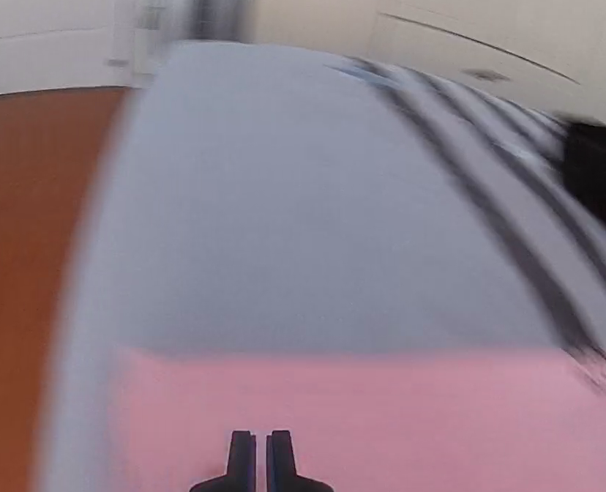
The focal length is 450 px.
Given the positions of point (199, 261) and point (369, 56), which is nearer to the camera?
point (199, 261)

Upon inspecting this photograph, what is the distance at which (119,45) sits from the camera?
5.410ft

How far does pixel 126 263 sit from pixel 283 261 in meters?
0.095

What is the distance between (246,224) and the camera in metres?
0.302

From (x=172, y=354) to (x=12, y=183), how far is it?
1.265 m

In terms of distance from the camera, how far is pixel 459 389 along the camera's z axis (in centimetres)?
20.7

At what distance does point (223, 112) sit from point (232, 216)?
188 mm

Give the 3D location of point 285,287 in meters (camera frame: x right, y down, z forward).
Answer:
(-0.010, 0.024, 0.260)

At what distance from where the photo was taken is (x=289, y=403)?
18.5cm

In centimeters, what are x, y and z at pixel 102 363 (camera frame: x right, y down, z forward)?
(-9.8, 5.5, 20.0)

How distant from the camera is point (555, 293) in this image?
32.0 centimetres

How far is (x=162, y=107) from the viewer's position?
0.443 meters

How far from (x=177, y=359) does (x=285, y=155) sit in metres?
0.234

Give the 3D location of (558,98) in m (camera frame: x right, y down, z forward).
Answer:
(0.976, -0.601, 1.473)

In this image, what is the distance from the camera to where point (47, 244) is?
97.5cm

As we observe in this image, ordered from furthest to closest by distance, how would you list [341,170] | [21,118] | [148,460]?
[21,118] → [341,170] → [148,460]

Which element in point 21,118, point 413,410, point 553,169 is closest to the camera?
point 413,410

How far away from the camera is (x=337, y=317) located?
25.0 cm

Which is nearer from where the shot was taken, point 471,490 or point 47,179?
point 471,490

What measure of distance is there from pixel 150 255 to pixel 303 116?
0.275 metres

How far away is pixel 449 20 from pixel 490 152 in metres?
1.003

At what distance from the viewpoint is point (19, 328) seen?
2.543 feet

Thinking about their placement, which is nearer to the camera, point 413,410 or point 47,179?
point 413,410
